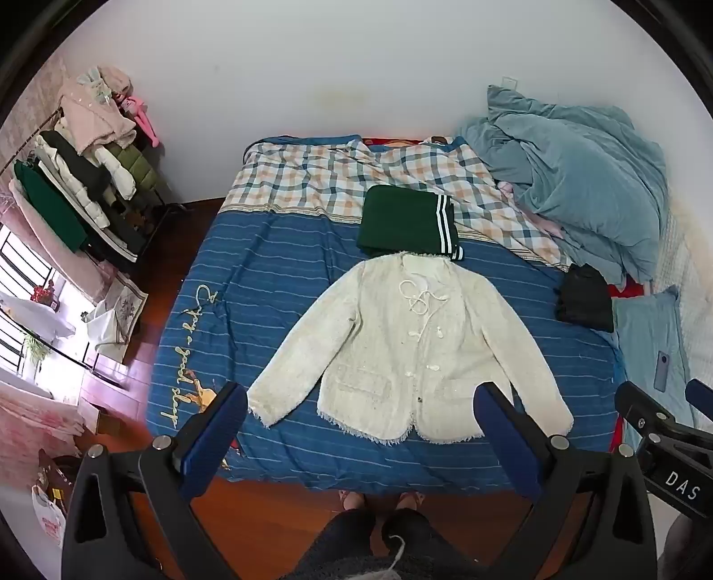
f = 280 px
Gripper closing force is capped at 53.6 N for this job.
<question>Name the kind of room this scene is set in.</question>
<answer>A bedroom</answer>
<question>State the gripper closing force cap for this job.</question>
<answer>53.6 N</answer>
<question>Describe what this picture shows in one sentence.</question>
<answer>A cream jacket is laid out on a blue striped bedspread near folded dark garments and rumpled bedding, with a rack of clothes to the left and dark gripper parts in the foreground.</answer>
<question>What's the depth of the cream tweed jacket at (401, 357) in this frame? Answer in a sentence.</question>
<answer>Its depth is about 70.5 centimetres.</answer>
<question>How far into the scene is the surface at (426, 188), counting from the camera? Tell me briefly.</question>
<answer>Roughly 102.5 centimetres.</answer>
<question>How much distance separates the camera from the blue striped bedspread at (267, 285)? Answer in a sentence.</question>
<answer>That's 87.2 centimetres.</answer>
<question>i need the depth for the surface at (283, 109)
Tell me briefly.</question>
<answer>115.7 centimetres from the camera.</answer>
